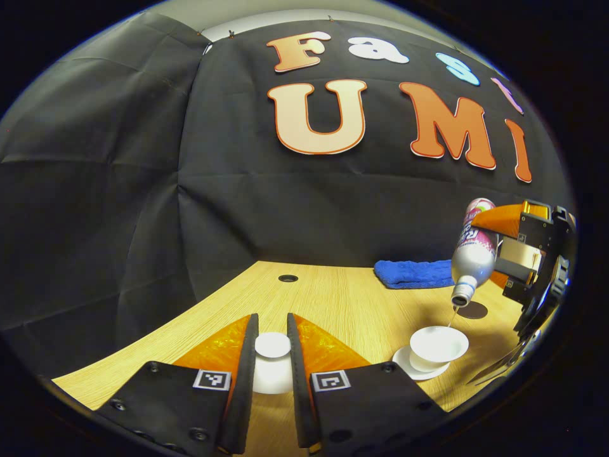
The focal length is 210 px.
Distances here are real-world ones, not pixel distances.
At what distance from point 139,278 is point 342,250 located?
63.1 cm

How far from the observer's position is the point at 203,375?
0.054m

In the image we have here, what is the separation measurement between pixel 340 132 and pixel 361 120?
0.291 feet

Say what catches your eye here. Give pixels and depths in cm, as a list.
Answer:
- counter [344,304]: 41.1 cm

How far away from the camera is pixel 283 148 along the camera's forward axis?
0.612m

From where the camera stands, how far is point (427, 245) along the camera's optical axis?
0.594 metres

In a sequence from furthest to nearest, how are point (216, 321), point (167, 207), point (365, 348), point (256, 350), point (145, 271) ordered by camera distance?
point (167, 207), point (145, 271), point (216, 321), point (365, 348), point (256, 350)

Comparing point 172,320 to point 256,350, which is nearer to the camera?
point 256,350

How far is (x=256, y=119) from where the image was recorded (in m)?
0.591

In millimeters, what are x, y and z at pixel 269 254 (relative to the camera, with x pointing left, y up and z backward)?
(126, -106, -720)

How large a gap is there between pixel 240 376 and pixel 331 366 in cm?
4.4

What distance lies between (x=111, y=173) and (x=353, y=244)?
2.399ft

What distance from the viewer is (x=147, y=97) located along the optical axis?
33.7 cm

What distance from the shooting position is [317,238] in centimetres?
67.5

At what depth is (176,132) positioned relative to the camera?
512 mm

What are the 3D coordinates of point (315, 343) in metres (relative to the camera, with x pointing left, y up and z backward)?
(-0.009, -0.074, -0.100)

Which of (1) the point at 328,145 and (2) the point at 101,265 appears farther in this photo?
(1) the point at 328,145

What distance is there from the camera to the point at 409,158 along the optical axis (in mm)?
534
